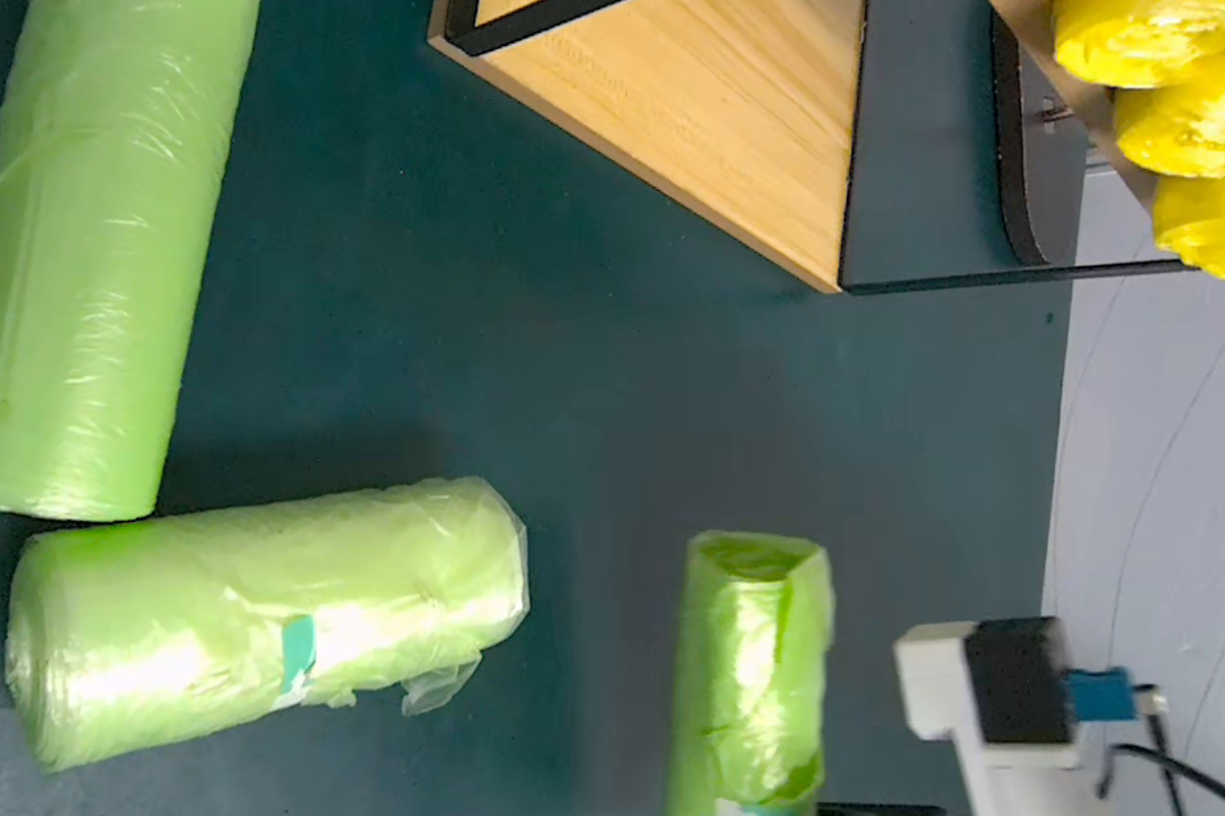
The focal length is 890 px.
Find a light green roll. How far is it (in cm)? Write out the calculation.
Location: (760, 588)
Opposite edges: (671, 725), (822, 739)
Apparent span = sqrt((822 - 671)**2 + (739 - 725)**2) = 152 px
Real span ~ 5.2 cm
Distance = focal length * real span / apparent span = 890 * 5.2 / 152 = 30.4 cm
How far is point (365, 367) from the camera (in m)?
0.295
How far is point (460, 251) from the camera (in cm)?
32.1
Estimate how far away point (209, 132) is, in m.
0.221
